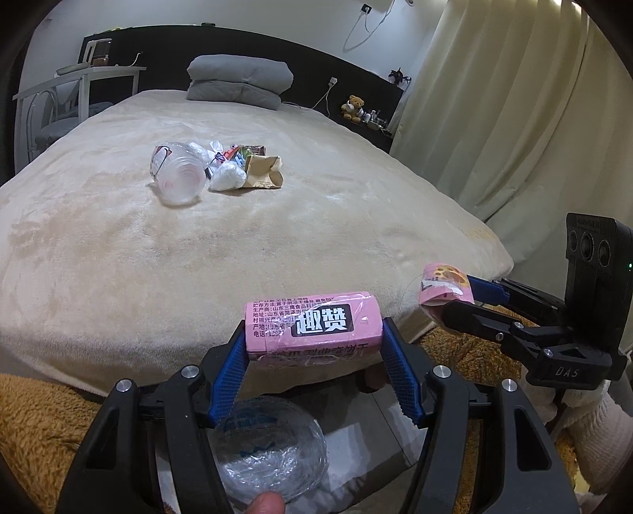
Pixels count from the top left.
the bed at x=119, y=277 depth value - 18.1cm
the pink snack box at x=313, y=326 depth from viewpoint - 10.4cm
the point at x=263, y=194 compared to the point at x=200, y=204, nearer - the point at x=200, y=204
